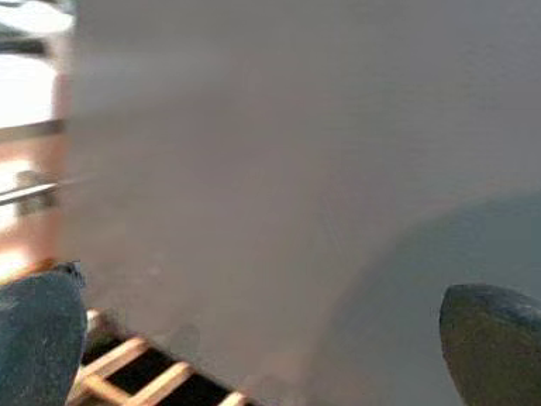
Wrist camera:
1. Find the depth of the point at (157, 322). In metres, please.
0.400 m
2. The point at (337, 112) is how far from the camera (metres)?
0.303 m
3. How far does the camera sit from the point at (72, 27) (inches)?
14.4 in
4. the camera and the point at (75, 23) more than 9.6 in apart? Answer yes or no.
yes
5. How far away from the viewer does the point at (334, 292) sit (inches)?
13.1 in
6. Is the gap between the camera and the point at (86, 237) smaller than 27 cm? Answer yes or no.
no
